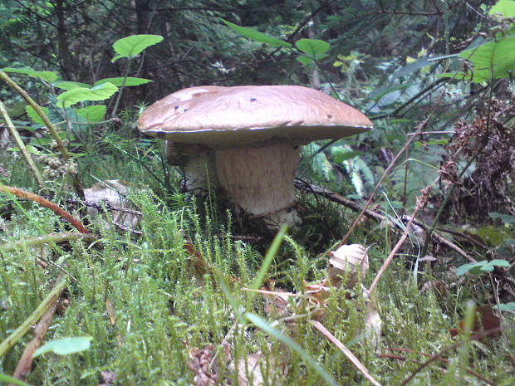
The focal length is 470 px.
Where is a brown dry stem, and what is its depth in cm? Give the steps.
Position in the image: (381, 178)
Edges: (338, 246), (431, 114)
Span in the image = sqrt((431 - 338)^2 + (246 - 114)^2) = 161 px
Real span: about 11.3 cm
Distance from the camera = focal length * real span / span in the image = 470 * 11.3 / 161 = 33.0 cm
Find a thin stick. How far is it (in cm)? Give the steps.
Position in the image: (378, 217)
Edges: (295, 182), (507, 270)
Span in the image = sqrt((507 - 295)^2 + (270 - 182)^2) = 230 px
Real span: about 19.9 cm
Distance from the camera = focal length * real span / span in the image = 470 * 19.9 / 230 = 40.7 cm
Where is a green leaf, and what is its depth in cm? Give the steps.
Position in the image: (257, 35)
Edges: (220, 19), (290, 46)
Span in the image = sqrt((290 - 220)^2 + (46 - 19)^2) = 75 px
Real span: about 6.1 cm
Distance from the camera = focal length * real span / span in the image = 470 * 6.1 / 75 = 38.2 cm
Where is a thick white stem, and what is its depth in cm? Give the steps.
Position in the image: (261, 180)
Edges: (217, 149), (298, 218)
Span in the image = sqrt((298 - 217)^2 + (218 - 149)^2) = 106 px
Real span: about 8.7 cm
Distance from the camera = focal length * real span / span in the image = 470 * 8.7 / 106 = 38.6 cm
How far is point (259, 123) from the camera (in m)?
0.30
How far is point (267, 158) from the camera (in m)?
0.38
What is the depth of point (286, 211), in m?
0.40
